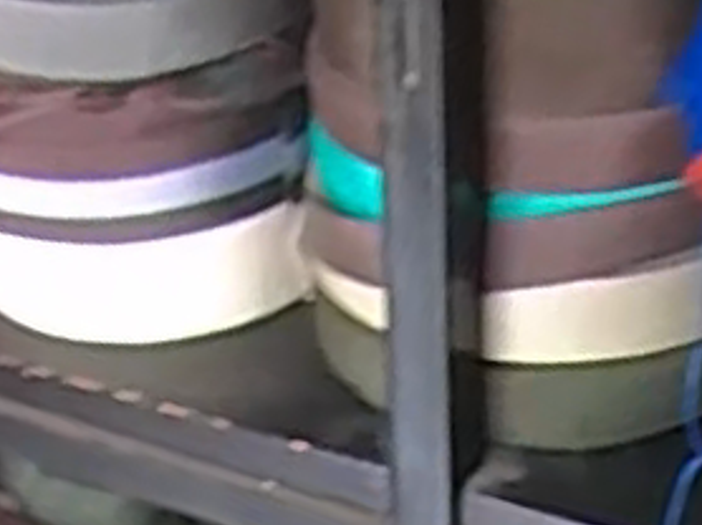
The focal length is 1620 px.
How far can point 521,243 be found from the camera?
0.441m

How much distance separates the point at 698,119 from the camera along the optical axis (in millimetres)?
381

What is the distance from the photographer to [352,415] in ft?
1.619

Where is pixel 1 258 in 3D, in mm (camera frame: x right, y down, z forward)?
(-120, -1, 554)

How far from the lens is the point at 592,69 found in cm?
41.3

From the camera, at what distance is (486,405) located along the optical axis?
0.466 m

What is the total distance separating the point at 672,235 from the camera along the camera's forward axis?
1.441ft

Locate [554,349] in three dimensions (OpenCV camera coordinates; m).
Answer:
(0.056, 0.024, 0.452)

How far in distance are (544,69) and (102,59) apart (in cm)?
13.9

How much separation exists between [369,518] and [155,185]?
122 mm

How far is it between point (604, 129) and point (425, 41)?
0.061 meters

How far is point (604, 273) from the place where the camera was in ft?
1.459

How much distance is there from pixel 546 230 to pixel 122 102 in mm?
135

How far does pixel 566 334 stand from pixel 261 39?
12.8 cm

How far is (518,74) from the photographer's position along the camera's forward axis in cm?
41.1

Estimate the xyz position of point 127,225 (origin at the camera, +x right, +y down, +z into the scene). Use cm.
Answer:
(-7.2, -1.2, 52.2)

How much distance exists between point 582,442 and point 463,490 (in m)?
0.038

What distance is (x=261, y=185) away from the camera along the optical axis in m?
0.515
